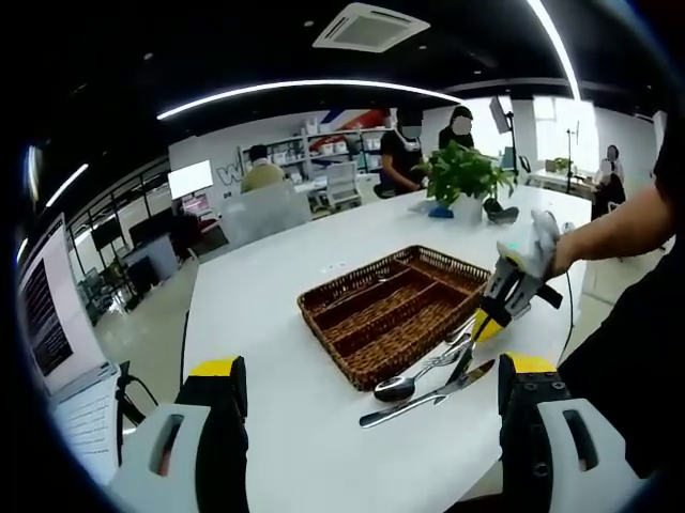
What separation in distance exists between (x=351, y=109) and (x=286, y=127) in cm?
177.8

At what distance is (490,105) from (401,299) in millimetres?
2257

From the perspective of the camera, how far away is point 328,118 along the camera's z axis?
480.2 centimetres

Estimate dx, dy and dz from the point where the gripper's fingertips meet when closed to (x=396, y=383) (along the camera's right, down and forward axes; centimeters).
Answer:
(4.7, 11.3, 15.2)

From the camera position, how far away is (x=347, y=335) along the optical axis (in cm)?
37.2

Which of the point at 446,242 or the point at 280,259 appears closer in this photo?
the point at 446,242

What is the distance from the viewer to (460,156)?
0.73 metres

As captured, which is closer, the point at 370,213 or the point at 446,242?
the point at 446,242

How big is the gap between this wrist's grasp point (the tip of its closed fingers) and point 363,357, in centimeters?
25.0

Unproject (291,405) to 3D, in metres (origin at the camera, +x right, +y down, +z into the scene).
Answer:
(-0.109, 0.214, 0.280)

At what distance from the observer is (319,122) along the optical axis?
475.0 centimetres

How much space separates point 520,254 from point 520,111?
567.6cm

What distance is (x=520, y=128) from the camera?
3493mm

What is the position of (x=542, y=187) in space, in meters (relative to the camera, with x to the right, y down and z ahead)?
(2.501, -1.069, 2.313)

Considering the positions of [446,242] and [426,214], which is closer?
[446,242]

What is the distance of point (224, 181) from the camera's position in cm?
429.8

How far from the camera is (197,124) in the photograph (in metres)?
3.19

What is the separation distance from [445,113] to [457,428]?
21.010ft

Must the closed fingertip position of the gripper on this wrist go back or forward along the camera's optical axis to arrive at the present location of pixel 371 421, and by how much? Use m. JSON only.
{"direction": "forward", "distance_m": 0.124}

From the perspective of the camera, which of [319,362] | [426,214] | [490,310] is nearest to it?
[490,310]

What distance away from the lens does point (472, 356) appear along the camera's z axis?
0.31 metres

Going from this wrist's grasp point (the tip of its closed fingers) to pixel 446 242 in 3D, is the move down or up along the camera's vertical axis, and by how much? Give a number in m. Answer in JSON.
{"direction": "up", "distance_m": 0.122}

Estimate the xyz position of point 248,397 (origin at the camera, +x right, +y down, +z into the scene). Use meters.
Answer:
(-0.190, 0.221, 0.291)

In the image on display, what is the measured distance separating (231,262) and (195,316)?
1.282 ft

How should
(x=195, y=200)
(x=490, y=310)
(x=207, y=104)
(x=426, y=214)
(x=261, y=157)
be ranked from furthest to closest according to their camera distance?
(x=207, y=104) > (x=195, y=200) > (x=261, y=157) > (x=426, y=214) > (x=490, y=310)

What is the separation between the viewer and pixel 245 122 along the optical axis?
4.03 meters

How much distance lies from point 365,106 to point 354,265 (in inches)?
234.14
